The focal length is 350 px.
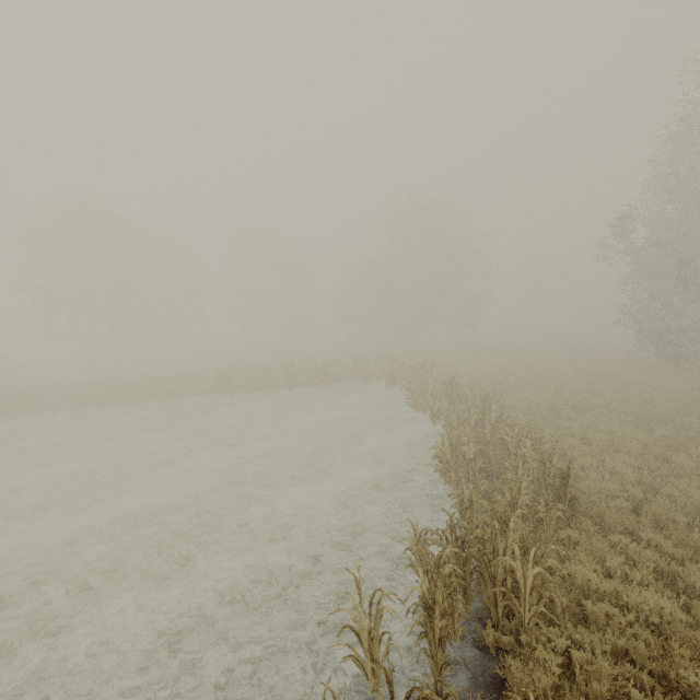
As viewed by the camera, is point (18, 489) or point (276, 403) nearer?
point (18, 489)

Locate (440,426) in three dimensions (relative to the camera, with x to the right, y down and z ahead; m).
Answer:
(4.27, 3.60, 16.58)

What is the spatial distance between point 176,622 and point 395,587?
14.5ft

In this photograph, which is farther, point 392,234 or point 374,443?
point 392,234

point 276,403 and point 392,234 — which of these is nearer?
point 276,403

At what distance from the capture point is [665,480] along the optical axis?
10.0 meters

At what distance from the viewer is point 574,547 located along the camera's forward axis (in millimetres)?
7797

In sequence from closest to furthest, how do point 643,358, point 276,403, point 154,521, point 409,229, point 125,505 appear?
1. point 154,521
2. point 125,505
3. point 276,403
4. point 643,358
5. point 409,229

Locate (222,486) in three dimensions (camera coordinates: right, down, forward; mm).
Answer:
(-4571, 4885, 12555)

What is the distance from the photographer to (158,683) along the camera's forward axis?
19.0 feet

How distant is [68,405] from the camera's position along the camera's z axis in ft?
69.8

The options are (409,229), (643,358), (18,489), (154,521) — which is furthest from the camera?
(409,229)

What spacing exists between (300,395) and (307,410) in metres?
3.26

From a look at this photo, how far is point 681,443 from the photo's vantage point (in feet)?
38.7

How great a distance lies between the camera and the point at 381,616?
5160 mm

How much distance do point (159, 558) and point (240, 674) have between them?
435 cm

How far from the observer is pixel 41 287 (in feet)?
105

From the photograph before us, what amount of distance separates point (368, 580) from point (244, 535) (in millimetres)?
3915
